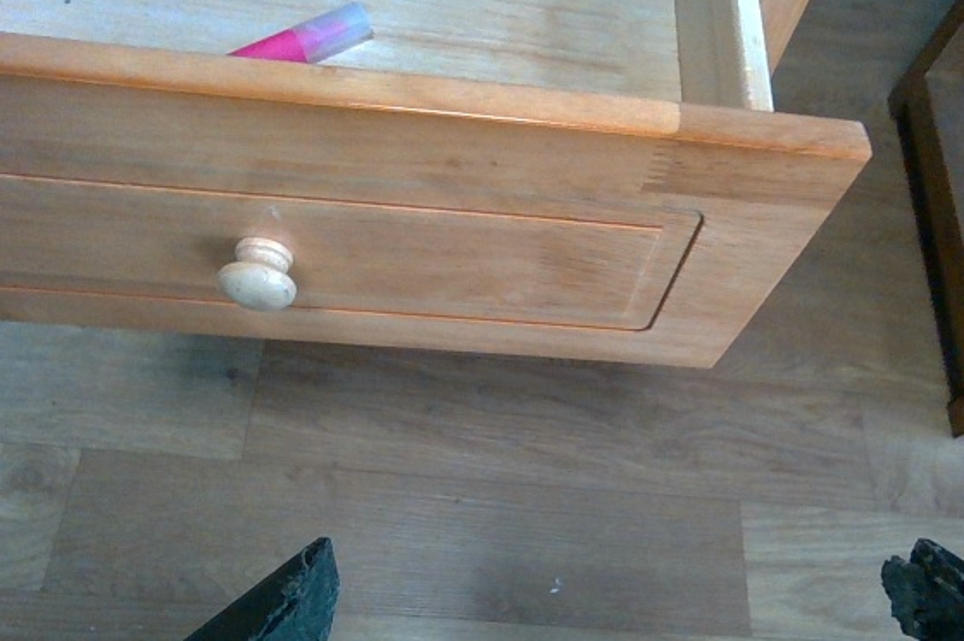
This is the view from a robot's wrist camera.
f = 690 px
What about the round wooden knob at pixel 259,283, within 0.1 metres of the jaw tips?
A) Yes
B) No
B)
How much do the fingers need to go left or right to get in line with the pink marker at pixel 323,37?
A) 0.115 metres to the left
B) 0.115 metres to the right
A)
Tell me the distance from the viewpoint to the pink marker at pixel 323,37.
A) 0.848 metres
B) 0.314 metres
C) 0.516 metres
D) 1.393 metres
B)
